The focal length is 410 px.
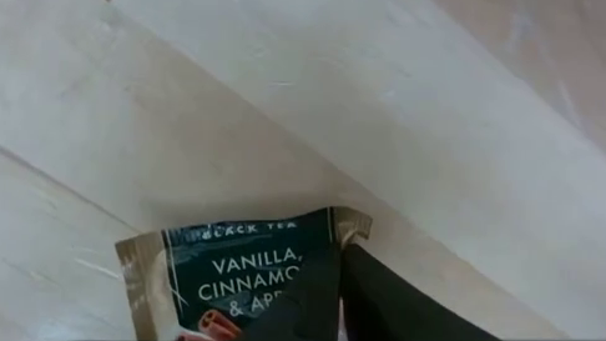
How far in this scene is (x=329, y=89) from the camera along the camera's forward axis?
0.083 m

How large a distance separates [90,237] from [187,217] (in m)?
0.022

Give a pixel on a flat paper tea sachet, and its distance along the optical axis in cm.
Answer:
[250, 277], 9.0 cm

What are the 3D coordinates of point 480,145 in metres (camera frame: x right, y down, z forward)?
(0.038, -0.005, 0.088)

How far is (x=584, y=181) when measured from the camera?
9.2cm

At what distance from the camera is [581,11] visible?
8.3 centimetres

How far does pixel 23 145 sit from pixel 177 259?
3.9 centimetres

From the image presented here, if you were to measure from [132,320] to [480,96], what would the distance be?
0.296 ft

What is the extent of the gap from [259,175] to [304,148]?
0.011 m

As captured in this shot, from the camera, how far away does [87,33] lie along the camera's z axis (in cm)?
7.7

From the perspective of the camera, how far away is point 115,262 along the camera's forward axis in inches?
3.48

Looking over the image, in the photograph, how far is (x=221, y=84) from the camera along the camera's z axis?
3.16 inches

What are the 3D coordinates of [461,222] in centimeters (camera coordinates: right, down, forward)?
(3.6, 1.2, 9.2)

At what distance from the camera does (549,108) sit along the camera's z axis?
0.087 metres

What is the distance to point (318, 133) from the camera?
85mm
